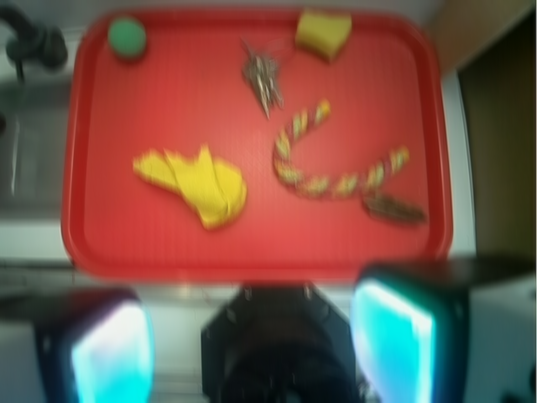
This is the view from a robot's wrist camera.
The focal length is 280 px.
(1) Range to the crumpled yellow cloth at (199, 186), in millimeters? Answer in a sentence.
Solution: The distance between the lens and the crumpled yellow cloth at (199, 186) is 250 mm.
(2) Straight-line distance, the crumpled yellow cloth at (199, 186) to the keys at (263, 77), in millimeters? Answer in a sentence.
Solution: In the real scene, the crumpled yellow cloth at (199, 186) and the keys at (263, 77) are separated by 149 mm, point to point.
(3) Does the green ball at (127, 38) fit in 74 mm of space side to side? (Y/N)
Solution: Y
